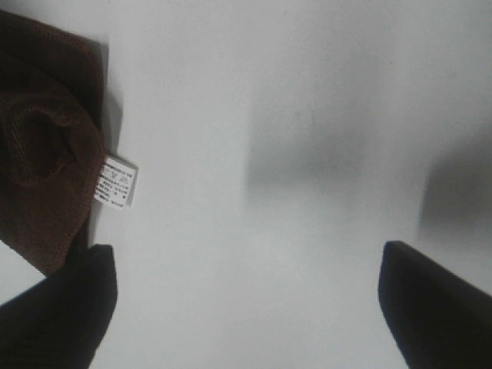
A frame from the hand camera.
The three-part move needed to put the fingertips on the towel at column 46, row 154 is 10.9 cm left, 0.4 cm up and 10.5 cm forward.
